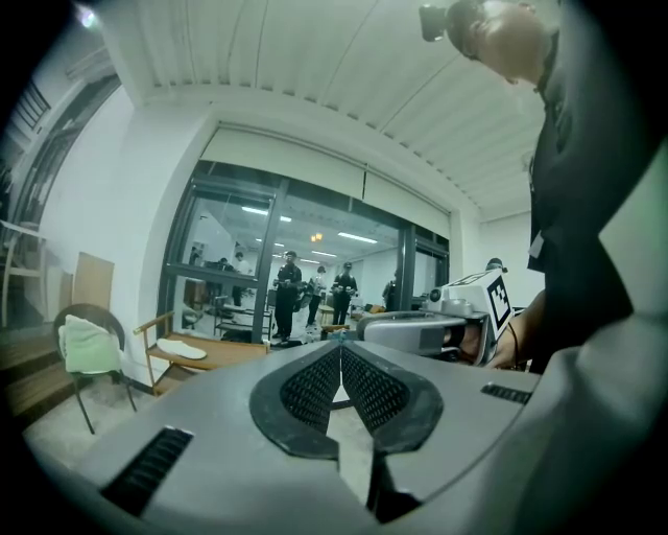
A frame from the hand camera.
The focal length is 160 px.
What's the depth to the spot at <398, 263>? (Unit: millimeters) 2150 millimeters
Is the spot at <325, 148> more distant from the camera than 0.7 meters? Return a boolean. true
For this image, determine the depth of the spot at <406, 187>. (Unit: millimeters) 2008 millimeters
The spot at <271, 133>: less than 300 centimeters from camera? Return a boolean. true
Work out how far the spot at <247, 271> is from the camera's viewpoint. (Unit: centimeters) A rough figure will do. 141 centimeters
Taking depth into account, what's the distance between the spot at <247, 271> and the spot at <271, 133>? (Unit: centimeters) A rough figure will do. 148 centimeters
